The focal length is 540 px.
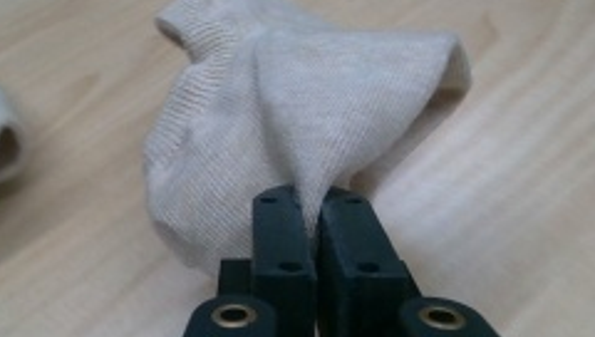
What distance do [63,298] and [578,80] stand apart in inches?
7.56

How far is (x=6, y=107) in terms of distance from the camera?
177mm

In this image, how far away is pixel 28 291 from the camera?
0.528ft

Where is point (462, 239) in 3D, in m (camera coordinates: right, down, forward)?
(0.049, 0.021, 0.164)

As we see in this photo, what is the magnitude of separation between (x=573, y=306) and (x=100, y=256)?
0.139m

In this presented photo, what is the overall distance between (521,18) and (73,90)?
7.32 inches

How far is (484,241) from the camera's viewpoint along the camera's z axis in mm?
163

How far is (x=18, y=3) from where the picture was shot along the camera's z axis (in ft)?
0.877

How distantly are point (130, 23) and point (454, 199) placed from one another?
0.545 ft

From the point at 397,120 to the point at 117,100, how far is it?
0.145m

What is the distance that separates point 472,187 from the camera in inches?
6.94

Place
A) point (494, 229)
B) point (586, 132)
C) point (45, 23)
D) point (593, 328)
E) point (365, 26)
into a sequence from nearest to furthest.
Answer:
point (593, 328) < point (494, 229) < point (586, 132) < point (365, 26) < point (45, 23)

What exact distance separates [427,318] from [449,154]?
124 mm

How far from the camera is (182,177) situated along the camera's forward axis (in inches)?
4.33

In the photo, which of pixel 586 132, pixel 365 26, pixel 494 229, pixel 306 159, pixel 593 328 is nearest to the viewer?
pixel 306 159

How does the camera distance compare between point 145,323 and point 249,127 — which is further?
point 145,323

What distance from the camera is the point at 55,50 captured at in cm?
24.0

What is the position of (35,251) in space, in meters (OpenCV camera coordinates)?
(-0.087, 0.027, 0.170)

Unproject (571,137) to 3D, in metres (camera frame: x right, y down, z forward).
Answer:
(0.090, -0.010, 0.187)

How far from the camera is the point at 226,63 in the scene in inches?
5.04

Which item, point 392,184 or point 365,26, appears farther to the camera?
point 365,26

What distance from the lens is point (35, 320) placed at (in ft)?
0.506

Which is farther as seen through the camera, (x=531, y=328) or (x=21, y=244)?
(x=21, y=244)
